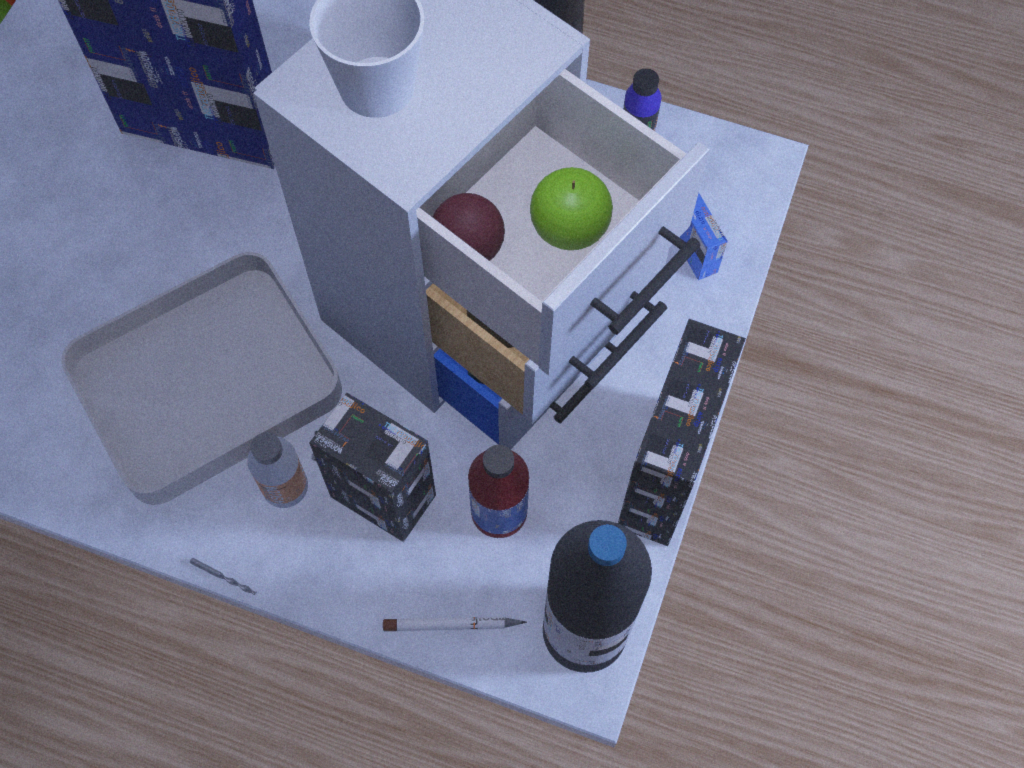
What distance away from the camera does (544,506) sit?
133.9 cm

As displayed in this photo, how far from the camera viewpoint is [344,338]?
4.646 feet

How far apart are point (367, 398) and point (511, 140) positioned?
36.5 centimetres

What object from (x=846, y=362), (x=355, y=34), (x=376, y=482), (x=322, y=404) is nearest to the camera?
(x=355, y=34)

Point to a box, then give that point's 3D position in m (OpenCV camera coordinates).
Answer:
(679, 431), at (0.156, 0.044, 1.158)

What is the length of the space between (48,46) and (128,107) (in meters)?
0.21

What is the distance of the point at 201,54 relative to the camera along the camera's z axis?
4.371 ft

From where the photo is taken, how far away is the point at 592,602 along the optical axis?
3.424 feet

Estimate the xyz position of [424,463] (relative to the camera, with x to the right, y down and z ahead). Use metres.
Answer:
(-0.086, 0.078, 1.229)

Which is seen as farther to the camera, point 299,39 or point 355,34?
point 299,39

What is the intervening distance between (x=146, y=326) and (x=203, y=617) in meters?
0.65

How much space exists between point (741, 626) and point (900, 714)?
0.861ft

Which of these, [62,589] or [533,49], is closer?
[533,49]

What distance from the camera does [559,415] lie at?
4.257 ft

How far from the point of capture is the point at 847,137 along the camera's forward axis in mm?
2271

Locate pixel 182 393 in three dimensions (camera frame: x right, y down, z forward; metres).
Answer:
(-0.367, 0.011, 1.387)

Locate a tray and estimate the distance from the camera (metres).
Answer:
(200, 376), 1.396 metres

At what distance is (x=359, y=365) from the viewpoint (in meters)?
1.41

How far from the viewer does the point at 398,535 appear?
1307 millimetres
